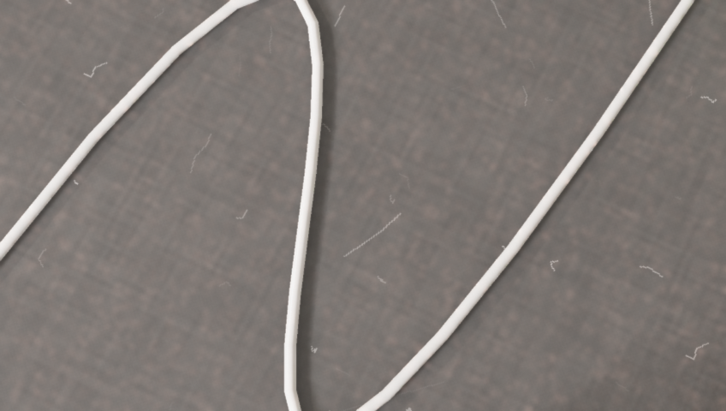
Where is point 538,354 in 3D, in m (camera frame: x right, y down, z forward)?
(0.065, 0.055, 0.641)

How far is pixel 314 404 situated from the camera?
2.077ft

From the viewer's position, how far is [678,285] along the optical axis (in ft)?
2.137

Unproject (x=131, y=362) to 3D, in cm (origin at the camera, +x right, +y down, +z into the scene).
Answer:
(-8.6, 5.8, 63.8)

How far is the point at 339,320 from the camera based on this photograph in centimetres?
64.4

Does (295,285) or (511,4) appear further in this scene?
(511,4)

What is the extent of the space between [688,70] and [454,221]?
11.4 centimetres

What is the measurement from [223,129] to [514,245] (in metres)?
0.122

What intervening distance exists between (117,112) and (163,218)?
0.152 ft

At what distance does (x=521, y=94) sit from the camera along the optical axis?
0.678m

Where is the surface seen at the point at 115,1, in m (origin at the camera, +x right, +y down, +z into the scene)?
(-0.099, -0.082, 0.690)

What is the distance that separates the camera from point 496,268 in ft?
2.126

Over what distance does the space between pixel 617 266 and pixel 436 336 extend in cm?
7.5

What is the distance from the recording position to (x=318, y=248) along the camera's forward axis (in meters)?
0.654

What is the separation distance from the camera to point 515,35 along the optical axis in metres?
0.687

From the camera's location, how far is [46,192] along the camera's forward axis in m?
0.656

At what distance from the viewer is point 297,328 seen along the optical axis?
25.20 inches

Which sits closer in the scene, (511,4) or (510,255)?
(510,255)

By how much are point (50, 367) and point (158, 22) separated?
0.146 metres

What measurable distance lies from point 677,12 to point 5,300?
0.286 m
